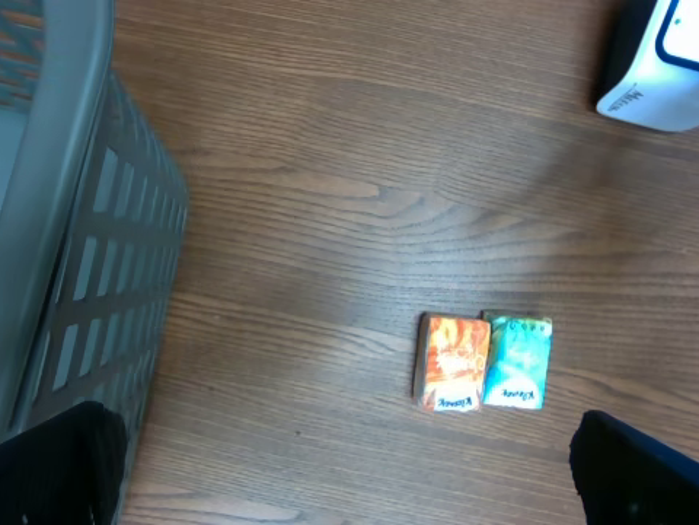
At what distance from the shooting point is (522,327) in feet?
1.248

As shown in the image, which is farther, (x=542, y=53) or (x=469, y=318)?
(x=542, y=53)

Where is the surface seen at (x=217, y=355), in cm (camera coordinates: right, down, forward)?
(-11.1, 7.8, 39.8)

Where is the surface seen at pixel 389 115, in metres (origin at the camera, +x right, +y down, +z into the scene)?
(0.035, -0.127, 0.411)

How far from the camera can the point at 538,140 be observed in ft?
1.370

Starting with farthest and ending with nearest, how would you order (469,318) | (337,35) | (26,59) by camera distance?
(337,35) → (469,318) → (26,59)

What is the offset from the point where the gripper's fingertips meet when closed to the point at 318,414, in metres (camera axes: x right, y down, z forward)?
(-0.024, 0.095, 0.306)

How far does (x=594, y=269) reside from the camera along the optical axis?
418 mm

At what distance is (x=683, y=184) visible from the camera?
42.4 centimetres

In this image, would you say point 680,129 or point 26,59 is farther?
point 680,129

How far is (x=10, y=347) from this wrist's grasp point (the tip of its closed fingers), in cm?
8.4

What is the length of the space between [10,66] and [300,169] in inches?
8.27

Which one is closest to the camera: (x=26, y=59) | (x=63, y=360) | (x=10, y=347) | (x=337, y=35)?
(x=10, y=347)

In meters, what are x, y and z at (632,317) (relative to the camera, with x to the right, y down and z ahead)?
(0.250, 0.048, 0.418)

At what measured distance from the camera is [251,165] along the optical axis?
0.403m

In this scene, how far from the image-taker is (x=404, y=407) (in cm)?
40.5

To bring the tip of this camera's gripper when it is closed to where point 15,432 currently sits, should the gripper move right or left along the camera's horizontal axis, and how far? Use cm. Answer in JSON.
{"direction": "left", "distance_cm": 9.0}

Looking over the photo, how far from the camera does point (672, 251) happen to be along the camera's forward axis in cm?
42.2

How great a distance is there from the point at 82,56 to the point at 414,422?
0.366m

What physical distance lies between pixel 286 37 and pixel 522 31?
208 mm

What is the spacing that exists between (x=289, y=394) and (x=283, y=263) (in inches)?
4.38

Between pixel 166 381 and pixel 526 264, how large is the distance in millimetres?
324

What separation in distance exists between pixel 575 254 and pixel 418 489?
24.5cm

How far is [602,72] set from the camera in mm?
422

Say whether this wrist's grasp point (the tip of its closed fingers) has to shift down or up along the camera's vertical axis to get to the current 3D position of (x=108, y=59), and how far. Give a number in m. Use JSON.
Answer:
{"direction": "up", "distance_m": 0.087}

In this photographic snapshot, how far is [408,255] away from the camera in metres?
0.408
